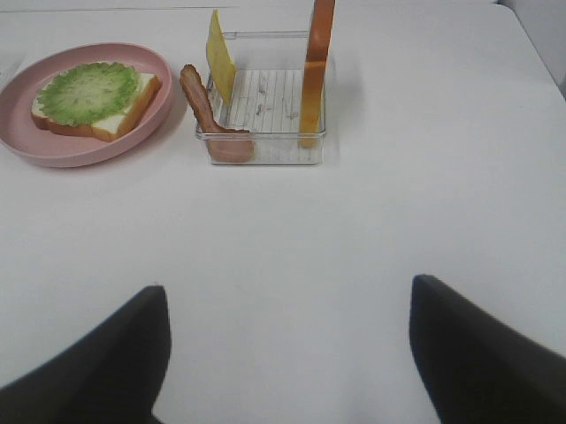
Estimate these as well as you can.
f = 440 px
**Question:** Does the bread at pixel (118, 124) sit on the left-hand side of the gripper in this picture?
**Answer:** Yes

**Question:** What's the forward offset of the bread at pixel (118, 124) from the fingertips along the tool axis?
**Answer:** Roughly 38.4 centimeters.

